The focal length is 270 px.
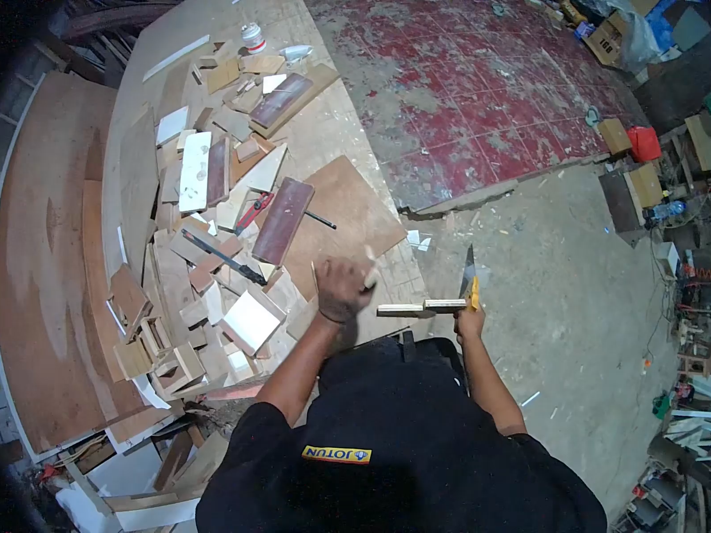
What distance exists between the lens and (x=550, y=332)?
4.469ft

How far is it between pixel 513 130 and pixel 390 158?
2.630 ft

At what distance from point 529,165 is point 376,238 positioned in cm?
121.8

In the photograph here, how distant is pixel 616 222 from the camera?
134.0 cm

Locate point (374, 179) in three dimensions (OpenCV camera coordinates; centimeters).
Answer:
(5.0, -24.5, 74.0)

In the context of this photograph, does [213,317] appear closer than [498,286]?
Yes

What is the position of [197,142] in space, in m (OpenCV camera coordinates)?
(-0.535, -0.414, 0.735)

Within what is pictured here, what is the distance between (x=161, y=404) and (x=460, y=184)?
166.3 cm

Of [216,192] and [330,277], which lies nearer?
[330,277]

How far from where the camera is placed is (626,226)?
4.315 feet

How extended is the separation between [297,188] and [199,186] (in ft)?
1.096

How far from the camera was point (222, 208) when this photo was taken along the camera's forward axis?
28.81 inches

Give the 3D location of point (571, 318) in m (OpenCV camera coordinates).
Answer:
(1.424, 0.341, 1.371)

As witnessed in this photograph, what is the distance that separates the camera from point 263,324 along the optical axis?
703 millimetres

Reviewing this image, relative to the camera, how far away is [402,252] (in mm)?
716

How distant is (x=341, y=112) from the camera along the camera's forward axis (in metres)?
0.748

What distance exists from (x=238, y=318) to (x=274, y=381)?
1.025ft

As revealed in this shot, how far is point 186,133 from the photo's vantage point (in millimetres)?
761

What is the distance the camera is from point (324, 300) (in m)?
0.465

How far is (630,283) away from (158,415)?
344.5 cm

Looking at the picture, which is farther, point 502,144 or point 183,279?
point 502,144

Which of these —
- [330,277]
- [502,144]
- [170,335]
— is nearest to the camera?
[330,277]

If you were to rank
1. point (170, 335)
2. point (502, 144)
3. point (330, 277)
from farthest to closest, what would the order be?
1. point (502, 144)
2. point (170, 335)
3. point (330, 277)
